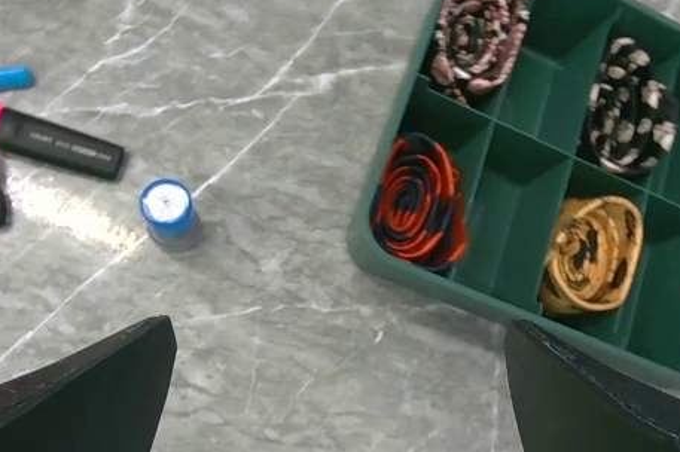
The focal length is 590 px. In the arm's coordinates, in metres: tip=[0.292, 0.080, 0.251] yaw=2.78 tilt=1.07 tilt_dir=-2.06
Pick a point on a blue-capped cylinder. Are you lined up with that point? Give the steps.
Blue-capped cylinder: pixel (168, 213)
Spot straight below the gripper: (269, 351)
Gap right in the picture ≈ -0.061 m
Gap up in the picture ≈ 0.072 m
Picture right, in the arm's axes = (cos(yaw), sin(yaw)) = (cos(2.78), sin(2.78)) = (-0.935, 0.354)
Picture up, in the arm's axes = (-sin(yaw), cos(yaw)) = (-0.354, -0.935)
Move = gap right * picture right + gap up * picture up = -0.061 * (-0.935, 0.354) + 0.072 * (-0.354, -0.935) = (0.032, -0.089) m
New position = tip + move = (0.292, 0.080) + (0.032, -0.089) = (0.324, -0.009) m
Length of the move = sqrt(0.032^2 + (-0.089)^2) = 0.095 m
Lined up (within 0.02 m)? 0.095 >= 0.02, so no
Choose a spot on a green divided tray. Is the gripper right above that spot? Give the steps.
Green divided tray: pixel (464, 298)
Spot straight below the gripper: (269, 351)
Gap right in the picture ≈ 0.109 m
Gap up in the picture ≈ 0.031 m
Picture right, in the arm's axes = (cos(yaw), sin(yaw)) = (cos(2.78), sin(2.78)) = (-0.935, 0.354)
Picture up, in the arm's axes = (-sin(yaw), cos(yaw)) = (-0.354, -0.935)
Move = gap right * picture right + gap up * picture up = 0.109 * (-0.935, 0.354) + 0.031 * (-0.354, -0.935) = (-0.113, 0.010) m
New position = tip + move = (0.292, 0.080) + (-0.113, 0.010) = (0.179, 0.090) m
Length of the move = sqrt((-0.113)^2 + 0.010^2) = 0.113 m
Lined up (within 0.02 m)? 0.113 >= 0.02, so no
